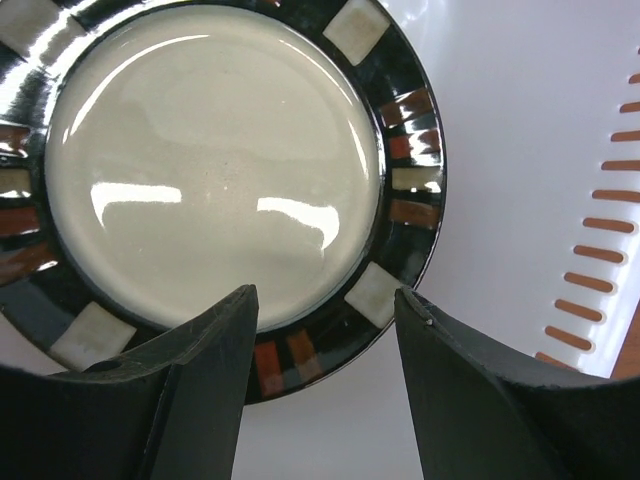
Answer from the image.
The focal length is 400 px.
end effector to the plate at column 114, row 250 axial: 3.7 cm
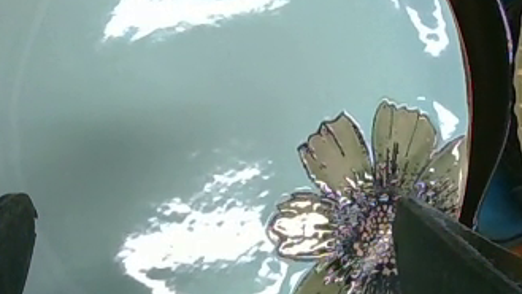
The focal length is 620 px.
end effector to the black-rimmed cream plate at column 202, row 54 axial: 7.7 cm
